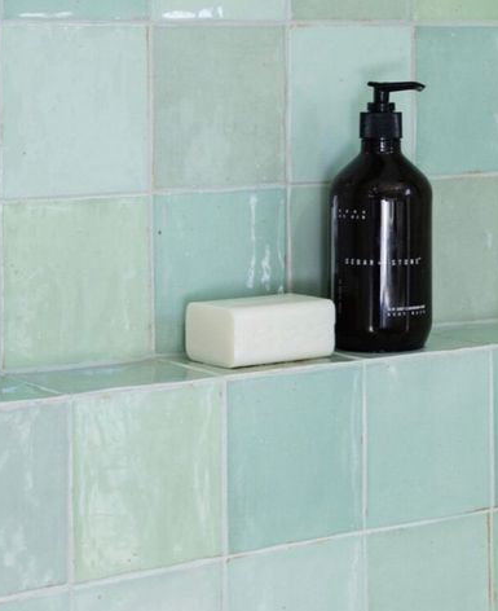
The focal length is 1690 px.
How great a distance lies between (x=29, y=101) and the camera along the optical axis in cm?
121

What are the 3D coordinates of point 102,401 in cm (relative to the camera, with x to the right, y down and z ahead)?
(-10, 6, 115)

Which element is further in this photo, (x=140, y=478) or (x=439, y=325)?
(x=439, y=325)

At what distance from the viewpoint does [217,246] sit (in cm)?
131

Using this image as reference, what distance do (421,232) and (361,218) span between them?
5 centimetres

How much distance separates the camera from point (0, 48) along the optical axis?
1.20 m

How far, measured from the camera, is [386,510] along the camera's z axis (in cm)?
128

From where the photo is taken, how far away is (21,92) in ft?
3.96

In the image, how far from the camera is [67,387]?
1172 millimetres

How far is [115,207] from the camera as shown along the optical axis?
4.13ft

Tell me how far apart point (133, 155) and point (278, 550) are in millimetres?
309

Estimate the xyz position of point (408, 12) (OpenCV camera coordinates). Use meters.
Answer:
(0.13, -0.24, 1.38)

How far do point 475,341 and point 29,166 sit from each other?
389mm

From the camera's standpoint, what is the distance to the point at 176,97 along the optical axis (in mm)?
1276

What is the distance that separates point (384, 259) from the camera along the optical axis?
50.9 inches

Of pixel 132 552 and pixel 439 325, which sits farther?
pixel 439 325

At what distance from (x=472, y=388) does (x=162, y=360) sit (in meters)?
0.24

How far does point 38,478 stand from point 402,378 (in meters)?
0.30

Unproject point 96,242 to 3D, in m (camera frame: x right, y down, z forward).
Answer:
(-0.11, -0.05, 1.25)

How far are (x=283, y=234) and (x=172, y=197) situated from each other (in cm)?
11

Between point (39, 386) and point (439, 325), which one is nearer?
point (39, 386)
